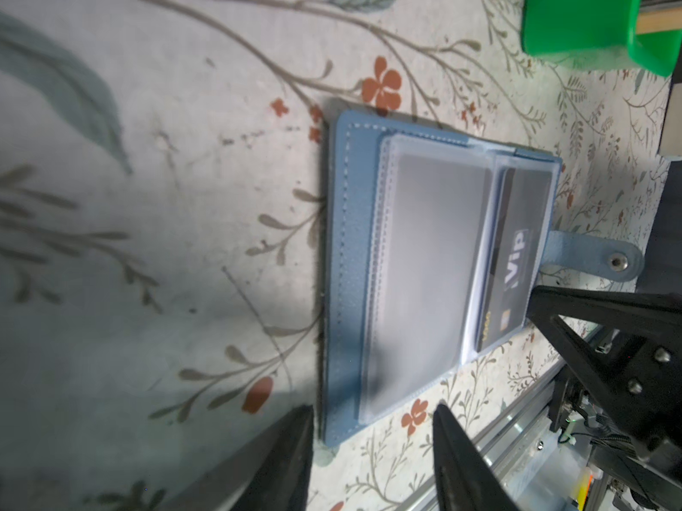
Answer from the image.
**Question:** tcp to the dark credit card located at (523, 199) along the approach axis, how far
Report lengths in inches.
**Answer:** That'd be 3.0 in.

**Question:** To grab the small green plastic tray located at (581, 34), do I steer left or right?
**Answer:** It's right for the small green plastic tray located at (581, 34).

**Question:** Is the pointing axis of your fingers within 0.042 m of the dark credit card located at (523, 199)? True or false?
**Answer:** false

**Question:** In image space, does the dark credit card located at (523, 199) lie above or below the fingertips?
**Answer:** The dark credit card located at (523, 199) appears above the fingertips in the image.

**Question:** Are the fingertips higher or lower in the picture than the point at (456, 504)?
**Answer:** In the picture, the fingertips appear higher than the point at (456, 504).

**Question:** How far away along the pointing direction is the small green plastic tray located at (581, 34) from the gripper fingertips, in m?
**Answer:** Looks like 0.069 m.

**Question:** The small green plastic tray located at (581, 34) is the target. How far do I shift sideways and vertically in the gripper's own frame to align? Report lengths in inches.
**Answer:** To line the gripper up with the small green plastic tray located at (581, 34) in its own frame, it should move 3.2 in right and 4.3 in up.

